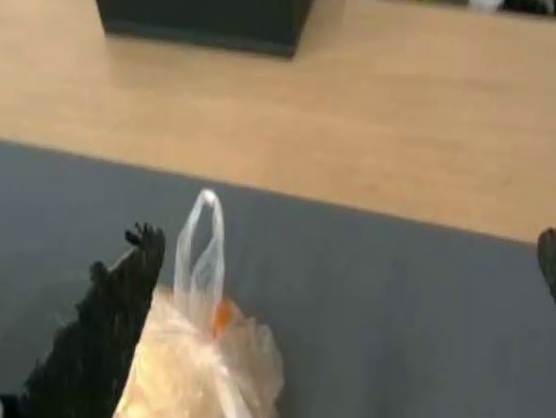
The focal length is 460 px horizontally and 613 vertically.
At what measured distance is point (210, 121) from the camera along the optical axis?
16.33 inches

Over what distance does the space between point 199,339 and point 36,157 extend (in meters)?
0.249

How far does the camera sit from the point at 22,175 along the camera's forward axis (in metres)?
0.385

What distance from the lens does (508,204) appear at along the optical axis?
34.5 cm

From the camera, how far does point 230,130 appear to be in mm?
407

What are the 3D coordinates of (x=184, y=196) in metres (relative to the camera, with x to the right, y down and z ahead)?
(-0.071, -0.007, 0.363)

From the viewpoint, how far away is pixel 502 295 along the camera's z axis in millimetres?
300

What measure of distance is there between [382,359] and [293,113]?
0.199m

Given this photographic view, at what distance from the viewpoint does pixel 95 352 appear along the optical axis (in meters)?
0.097

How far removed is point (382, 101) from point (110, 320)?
357 millimetres

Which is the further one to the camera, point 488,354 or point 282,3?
point 282,3

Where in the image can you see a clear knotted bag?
(183, 415)

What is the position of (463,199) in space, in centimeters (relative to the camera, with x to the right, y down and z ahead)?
(14.7, -0.6, 35.1)

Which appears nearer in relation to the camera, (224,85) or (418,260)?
(418,260)

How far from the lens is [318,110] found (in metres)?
0.418

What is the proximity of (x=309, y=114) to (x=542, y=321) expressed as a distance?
227mm

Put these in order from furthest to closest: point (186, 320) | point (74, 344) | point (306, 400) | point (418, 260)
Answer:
point (418, 260), point (306, 400), point (186, 320), point (74, 344)

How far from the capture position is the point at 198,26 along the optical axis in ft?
1.548
